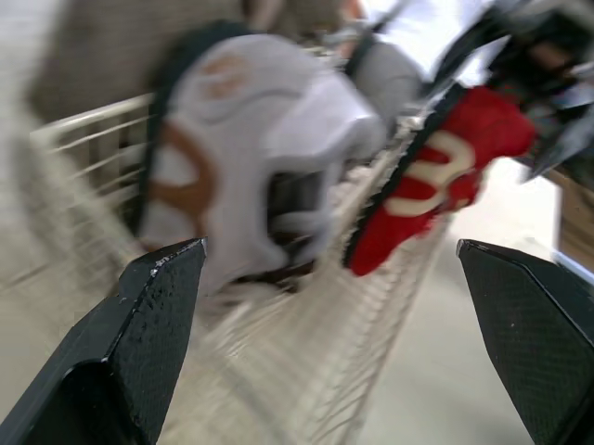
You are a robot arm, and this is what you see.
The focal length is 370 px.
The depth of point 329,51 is 0.219 metres.
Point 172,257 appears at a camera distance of 0.081 metres.
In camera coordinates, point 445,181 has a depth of 0.237 metres.
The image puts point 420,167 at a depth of 0.239 metres.
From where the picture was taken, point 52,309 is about 0.213 metres away.
